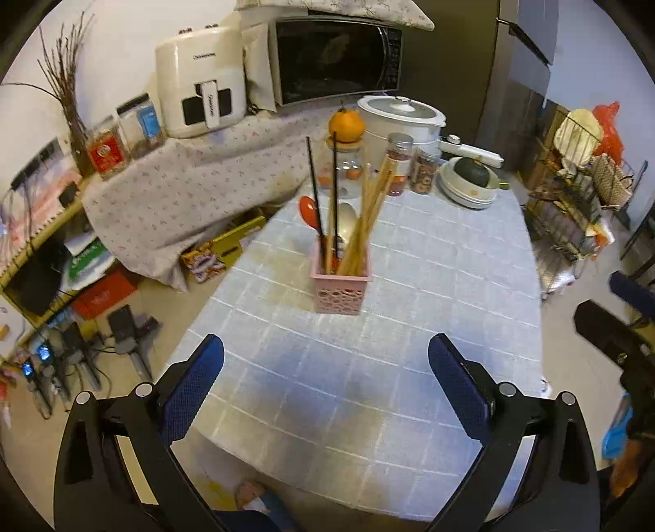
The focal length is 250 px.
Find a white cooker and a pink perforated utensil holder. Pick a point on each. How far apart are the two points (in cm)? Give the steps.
White cooker: pixel (399, 119), depth ~ 48.3 cm
Pink perforated utensil holder: pixel (341, 289), depth ~ 33.4 cm
Offset across the image ~ 39.3 cm
Depth offset = 48.3 - 33.4 = 14.9 cm
Straight-line distance = sqrt(offset across the image**2 + depth offset**2) = sqrt(39.3**2 + 14.9**2) = 42.0 cm
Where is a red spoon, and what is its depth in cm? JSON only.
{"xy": [309, 213], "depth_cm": 33.4}
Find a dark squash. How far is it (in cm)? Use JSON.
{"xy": [471, 180], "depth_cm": 50.7}
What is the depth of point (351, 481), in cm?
23.7
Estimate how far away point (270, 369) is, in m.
0.34
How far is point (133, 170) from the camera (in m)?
0.44
